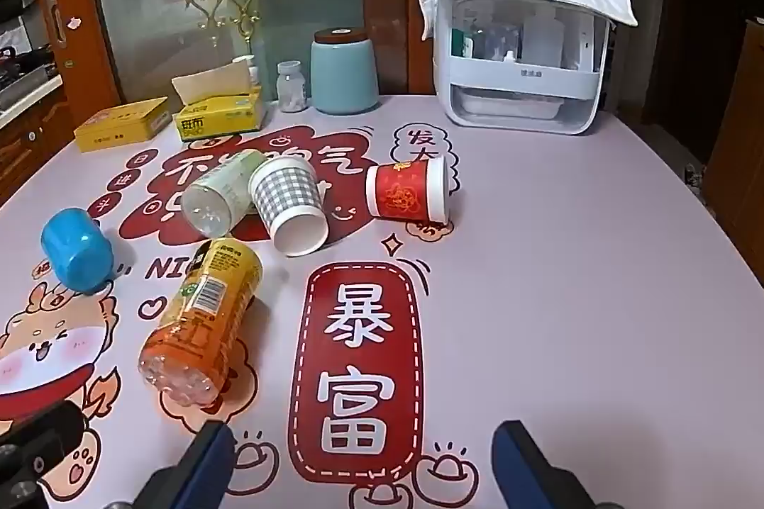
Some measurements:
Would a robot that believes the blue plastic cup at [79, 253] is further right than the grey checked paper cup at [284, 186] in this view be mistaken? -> Yes.
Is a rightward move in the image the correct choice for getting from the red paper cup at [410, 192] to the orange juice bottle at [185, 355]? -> No.
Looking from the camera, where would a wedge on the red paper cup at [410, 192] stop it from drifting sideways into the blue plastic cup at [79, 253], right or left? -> Left.
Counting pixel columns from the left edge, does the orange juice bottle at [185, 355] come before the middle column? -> Yes.
